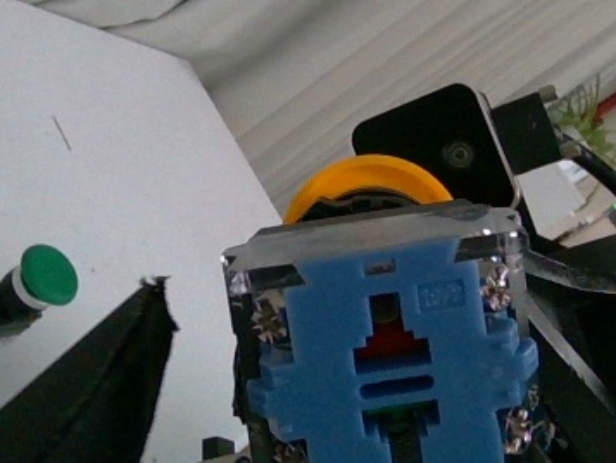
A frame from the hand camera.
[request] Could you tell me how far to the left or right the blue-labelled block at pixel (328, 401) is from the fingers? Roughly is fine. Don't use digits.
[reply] Left nine millimetres.
